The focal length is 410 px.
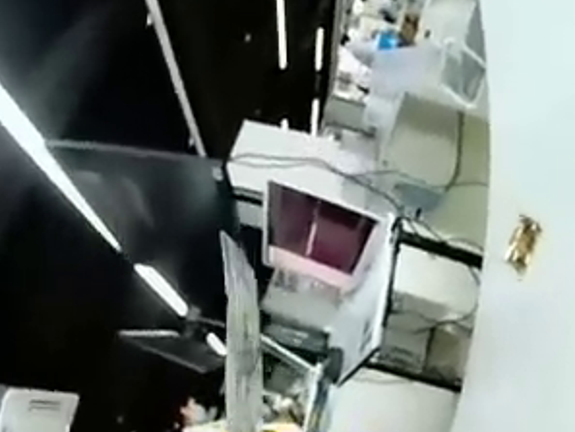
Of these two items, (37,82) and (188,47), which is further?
(188,47)

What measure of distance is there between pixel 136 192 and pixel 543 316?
69.6 cm

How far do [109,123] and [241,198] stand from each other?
2.287m

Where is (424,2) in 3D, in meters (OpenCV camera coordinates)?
(0.902, -1.402, 2.289)

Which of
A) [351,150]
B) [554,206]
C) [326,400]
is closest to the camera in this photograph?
[554,206]

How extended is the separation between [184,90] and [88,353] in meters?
2.512

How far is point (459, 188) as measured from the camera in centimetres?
335.7

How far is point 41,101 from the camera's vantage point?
2.092 meters

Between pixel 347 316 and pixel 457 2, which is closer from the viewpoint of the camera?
pixel 347 316

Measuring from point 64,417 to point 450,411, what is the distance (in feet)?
8.582

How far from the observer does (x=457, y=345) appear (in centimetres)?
190.0

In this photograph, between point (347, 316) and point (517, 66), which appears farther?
point (347, 316)

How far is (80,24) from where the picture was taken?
218.4 centimetres

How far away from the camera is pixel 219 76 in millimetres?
4216

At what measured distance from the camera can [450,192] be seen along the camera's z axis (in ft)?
11.970

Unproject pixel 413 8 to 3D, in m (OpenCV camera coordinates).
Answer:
(0.865, -1.424, 2.429)

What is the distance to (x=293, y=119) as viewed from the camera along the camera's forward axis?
6.137m

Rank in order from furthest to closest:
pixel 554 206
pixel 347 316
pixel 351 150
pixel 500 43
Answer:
pixel 351 150, pixel 347 316, pixel 500 43, pixel 554 206

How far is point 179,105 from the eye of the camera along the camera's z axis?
3622 millimetres

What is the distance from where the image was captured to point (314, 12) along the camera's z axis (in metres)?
5.648

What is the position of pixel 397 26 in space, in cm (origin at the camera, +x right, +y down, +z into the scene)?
(78.5, -134.6, 258.1)

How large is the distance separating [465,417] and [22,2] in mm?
2535

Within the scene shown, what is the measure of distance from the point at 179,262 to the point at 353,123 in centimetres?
501.9
